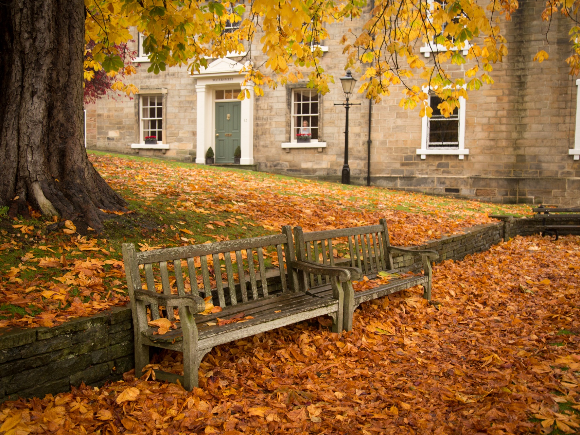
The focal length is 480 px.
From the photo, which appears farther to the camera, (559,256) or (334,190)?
(334,190)

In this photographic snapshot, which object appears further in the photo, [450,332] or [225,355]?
[450,332]

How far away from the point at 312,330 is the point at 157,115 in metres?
16.3

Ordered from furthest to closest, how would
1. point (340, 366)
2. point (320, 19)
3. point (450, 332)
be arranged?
point (320, 19)
point (450, 332)
point (340, 366)

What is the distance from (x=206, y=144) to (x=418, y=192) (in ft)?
26.4

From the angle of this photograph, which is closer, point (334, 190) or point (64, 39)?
point (64, 39)

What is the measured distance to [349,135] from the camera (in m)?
16.7

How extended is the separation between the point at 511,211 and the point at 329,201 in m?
6.20

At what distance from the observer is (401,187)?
16528 millimetres

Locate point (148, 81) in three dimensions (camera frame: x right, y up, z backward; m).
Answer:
(-5.49, 5.26, -18.70)

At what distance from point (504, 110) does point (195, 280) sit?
1454cm

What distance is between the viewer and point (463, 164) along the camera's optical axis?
53.0 ft

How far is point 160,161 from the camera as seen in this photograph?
50.6 feet

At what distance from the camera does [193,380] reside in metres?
3.23

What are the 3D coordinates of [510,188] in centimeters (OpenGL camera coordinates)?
(712, 93, -1576)

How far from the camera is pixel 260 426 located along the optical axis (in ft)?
9.51

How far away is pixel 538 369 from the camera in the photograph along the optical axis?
360 cm

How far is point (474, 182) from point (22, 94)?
46.3 ft

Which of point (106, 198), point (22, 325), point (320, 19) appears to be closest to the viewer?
point (22, 325)

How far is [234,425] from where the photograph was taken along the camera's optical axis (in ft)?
9.44

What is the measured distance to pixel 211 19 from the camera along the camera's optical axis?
295 inches

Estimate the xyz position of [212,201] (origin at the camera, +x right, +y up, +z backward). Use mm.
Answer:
(-1265, 270, -7923)

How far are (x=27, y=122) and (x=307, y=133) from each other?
1297 cm
